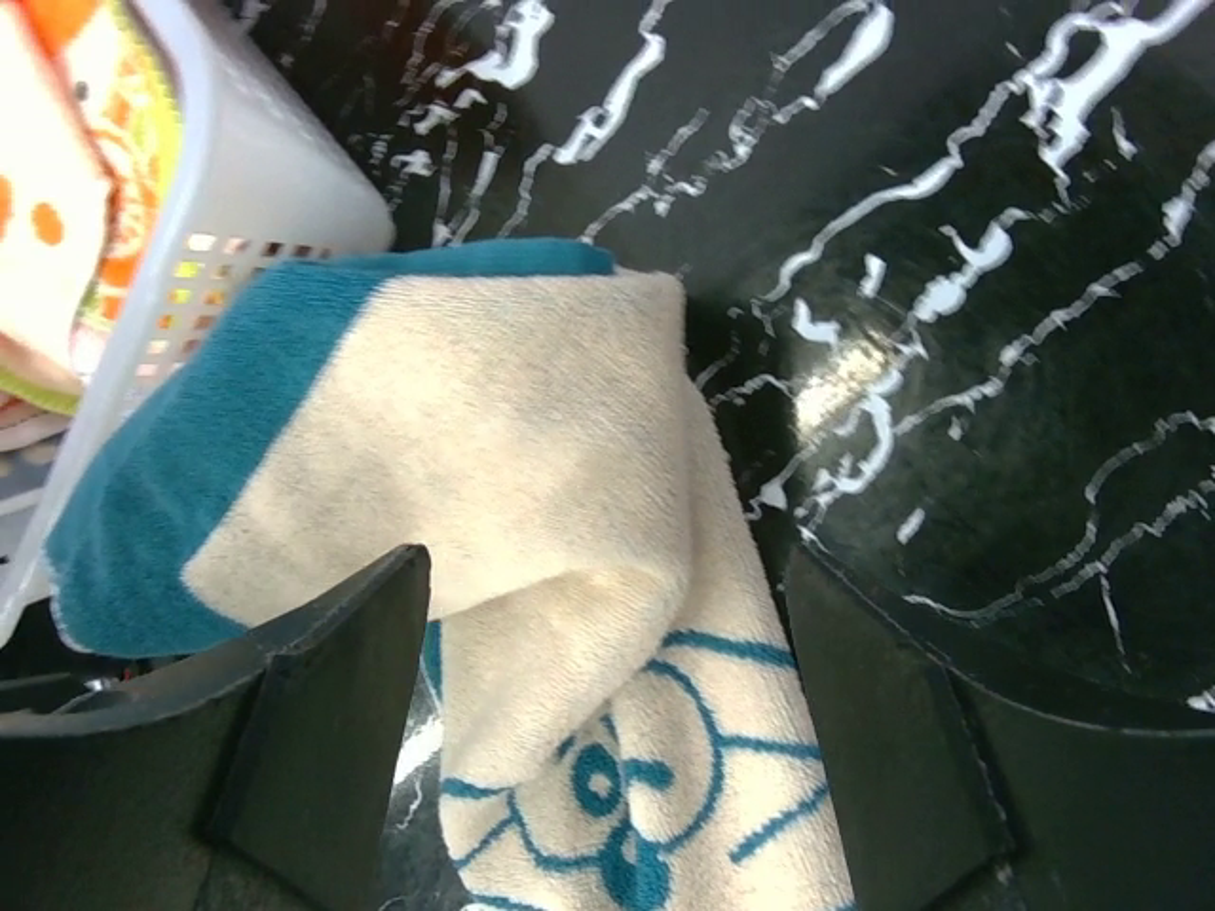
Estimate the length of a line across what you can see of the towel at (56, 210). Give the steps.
Physical size ≈ 13.9 cm
Opposite edges: (56, 78), (56, 409)
Size in pixels = 409 − 78 = 331 px
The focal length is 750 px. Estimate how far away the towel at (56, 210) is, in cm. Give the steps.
Depth = focal length × physical size / size in pixels = 750 × 13.9 / 331 = 31.5 cm
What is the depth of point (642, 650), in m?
0.20
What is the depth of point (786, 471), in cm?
21.8
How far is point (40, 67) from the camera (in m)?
0.28
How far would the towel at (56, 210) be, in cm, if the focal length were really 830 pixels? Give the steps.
Depth = focal length × physical size / size in pixels = 830 × 13.9 / 331 = 34.9 cm
